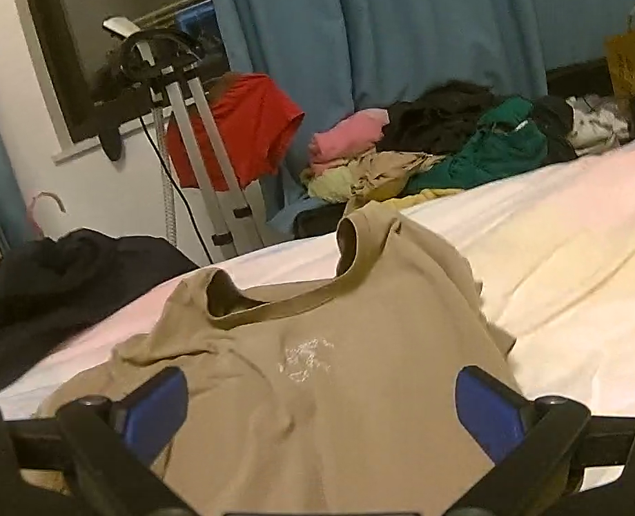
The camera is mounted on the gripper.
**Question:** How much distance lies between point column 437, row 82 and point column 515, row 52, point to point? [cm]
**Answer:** ~33.4 centimeters

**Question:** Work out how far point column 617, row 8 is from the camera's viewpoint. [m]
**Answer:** ~1.597 meters

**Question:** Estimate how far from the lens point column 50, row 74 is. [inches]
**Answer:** ~69.8 inches

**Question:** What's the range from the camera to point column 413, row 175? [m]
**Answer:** ~1.324 meters

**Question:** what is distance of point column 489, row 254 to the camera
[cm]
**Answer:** ~52.6 centimeters

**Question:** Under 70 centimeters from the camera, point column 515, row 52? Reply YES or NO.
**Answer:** NO

